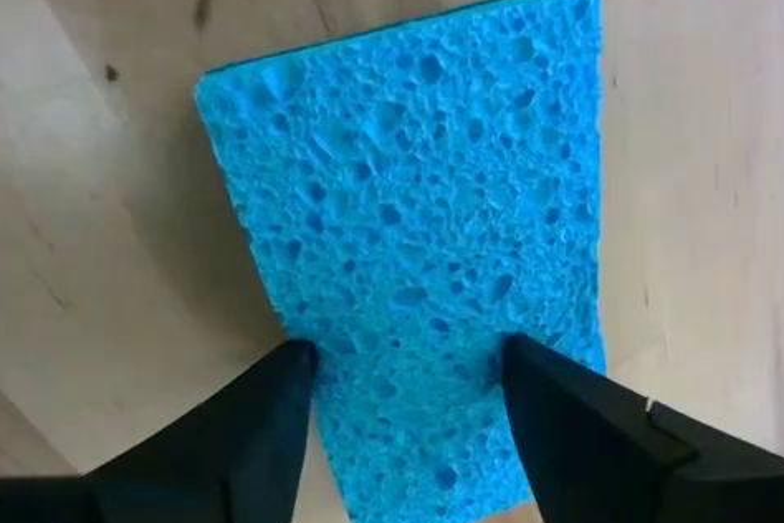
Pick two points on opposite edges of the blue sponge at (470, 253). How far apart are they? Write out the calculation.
True size ≈ 5.9 cm
Endpoints: (283, 321), (599, 207)
Apparent size = √((599 − 283)² + (321 − 207)²) = 336 px
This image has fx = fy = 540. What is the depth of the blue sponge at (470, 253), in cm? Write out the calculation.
Depth = focal length × true size / apparent size = 540 × 5.9 / 336 = 9.5 cm
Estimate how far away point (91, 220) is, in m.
0.092
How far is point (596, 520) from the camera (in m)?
0.072
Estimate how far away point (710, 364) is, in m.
0.142
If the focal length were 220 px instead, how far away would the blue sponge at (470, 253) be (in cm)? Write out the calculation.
Depth = focal length × true size / apparent size = 220 × 5.9 / 336 = 3.9 cm
